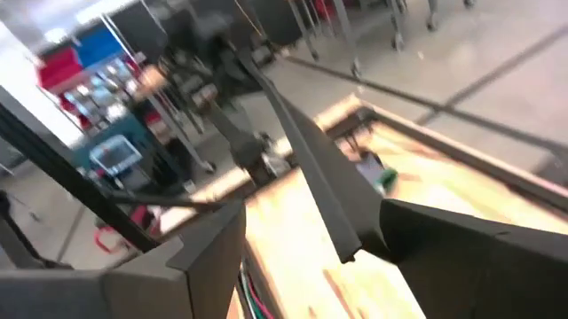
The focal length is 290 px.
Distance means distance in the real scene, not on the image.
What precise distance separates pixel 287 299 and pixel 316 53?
419.6 centimetres

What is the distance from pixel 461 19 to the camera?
10.001 ft

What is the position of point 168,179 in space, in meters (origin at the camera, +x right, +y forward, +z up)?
(-1.134, 2.776, -0.179)

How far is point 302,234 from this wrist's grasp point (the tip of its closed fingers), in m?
0.543

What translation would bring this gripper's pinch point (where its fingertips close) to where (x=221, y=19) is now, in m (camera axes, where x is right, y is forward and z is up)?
(-0.106, 0.318, 0.230)

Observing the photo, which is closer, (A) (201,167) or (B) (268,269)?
(B) (268,269)

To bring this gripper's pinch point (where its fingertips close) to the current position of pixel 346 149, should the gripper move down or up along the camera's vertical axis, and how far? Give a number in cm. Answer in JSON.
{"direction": "up", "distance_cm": 5.0}

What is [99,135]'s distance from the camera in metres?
2.220

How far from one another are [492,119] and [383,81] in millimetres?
1152

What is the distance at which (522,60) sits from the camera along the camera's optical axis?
213.0 cm

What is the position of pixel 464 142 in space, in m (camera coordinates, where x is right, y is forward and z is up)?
(1.113, 1.767, 0.117)

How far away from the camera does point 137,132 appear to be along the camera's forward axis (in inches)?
91.93

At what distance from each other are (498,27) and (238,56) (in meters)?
3.173

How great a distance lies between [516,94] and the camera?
6.240 ft

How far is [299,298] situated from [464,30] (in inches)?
130.62

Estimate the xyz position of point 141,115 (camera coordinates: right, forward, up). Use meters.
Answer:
(-1.202, 2.389, 0.380)

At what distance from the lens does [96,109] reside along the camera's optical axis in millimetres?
2294

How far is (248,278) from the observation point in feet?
1.934

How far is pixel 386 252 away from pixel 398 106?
2.506 m

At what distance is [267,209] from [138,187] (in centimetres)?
230.9

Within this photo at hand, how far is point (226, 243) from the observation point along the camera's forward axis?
0.084m

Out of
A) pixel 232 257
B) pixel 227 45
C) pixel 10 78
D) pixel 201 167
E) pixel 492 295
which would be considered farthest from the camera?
pixel 10 78

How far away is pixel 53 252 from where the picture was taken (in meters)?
2.769

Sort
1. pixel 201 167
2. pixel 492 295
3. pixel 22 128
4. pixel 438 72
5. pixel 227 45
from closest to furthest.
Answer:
pixel 492 295
pixel 227 45
pixel 22 128
pixel 438 72
pixel 201 167

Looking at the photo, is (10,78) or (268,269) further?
(10,78)

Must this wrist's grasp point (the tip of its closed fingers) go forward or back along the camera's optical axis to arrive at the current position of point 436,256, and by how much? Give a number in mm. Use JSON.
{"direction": "back", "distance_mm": 40}
